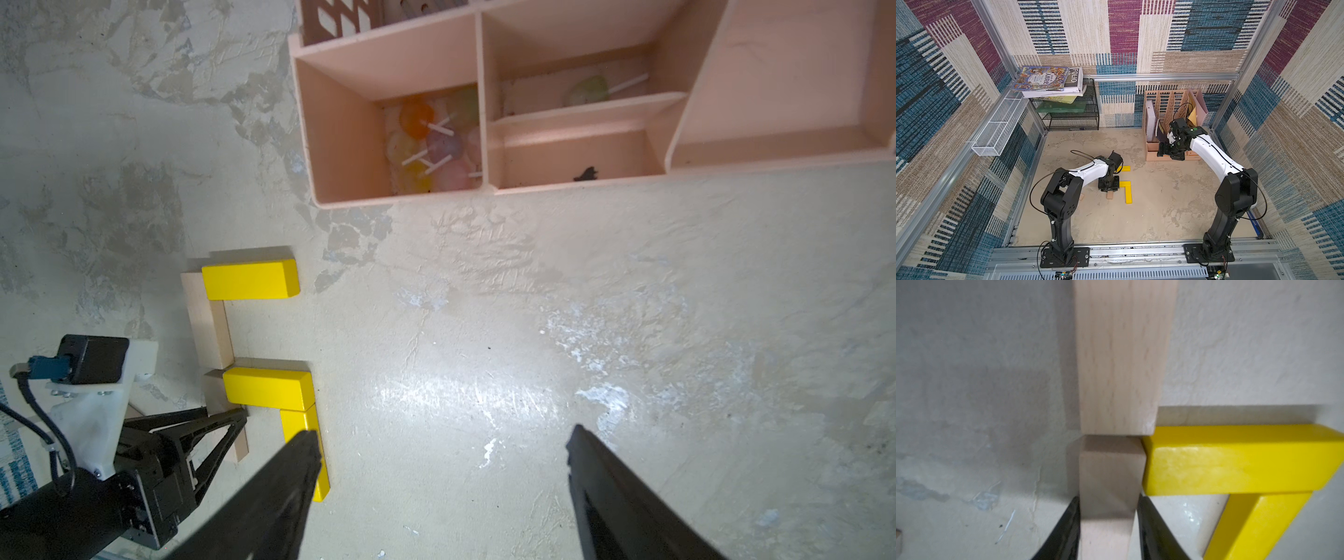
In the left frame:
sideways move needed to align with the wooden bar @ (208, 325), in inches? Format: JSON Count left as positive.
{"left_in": 9.0}
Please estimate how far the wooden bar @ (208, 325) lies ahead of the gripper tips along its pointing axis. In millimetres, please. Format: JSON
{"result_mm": 188}
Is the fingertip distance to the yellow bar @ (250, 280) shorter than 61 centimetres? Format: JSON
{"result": true}
